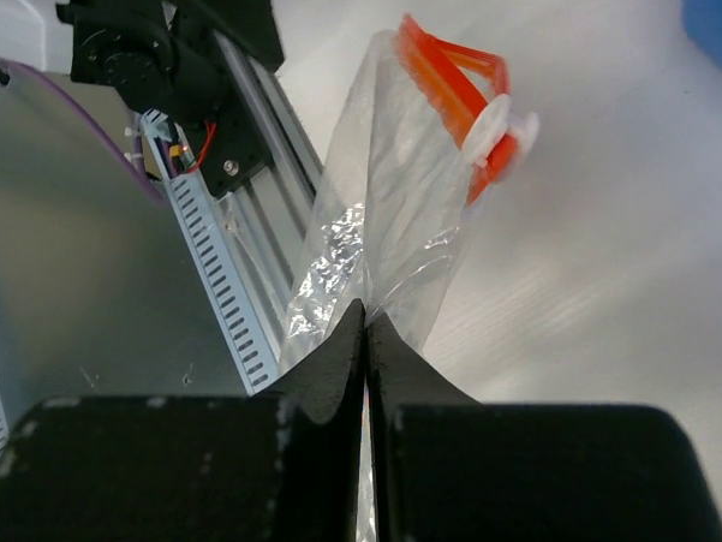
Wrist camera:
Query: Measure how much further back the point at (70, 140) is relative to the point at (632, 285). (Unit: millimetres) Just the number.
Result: 262
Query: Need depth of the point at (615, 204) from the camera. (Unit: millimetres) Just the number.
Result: 308
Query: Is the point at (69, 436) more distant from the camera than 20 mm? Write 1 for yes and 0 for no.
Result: 1
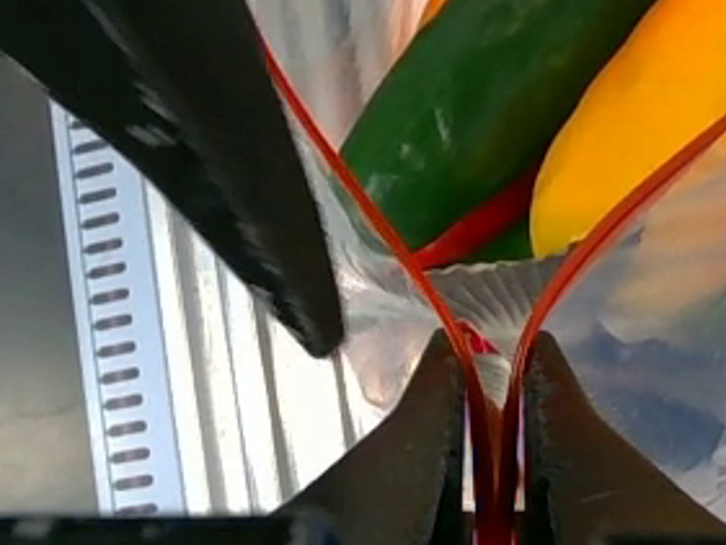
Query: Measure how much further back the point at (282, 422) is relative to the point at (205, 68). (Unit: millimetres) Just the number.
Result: 300
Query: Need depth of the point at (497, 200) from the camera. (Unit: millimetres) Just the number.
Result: 242
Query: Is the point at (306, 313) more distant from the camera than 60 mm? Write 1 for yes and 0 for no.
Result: 1
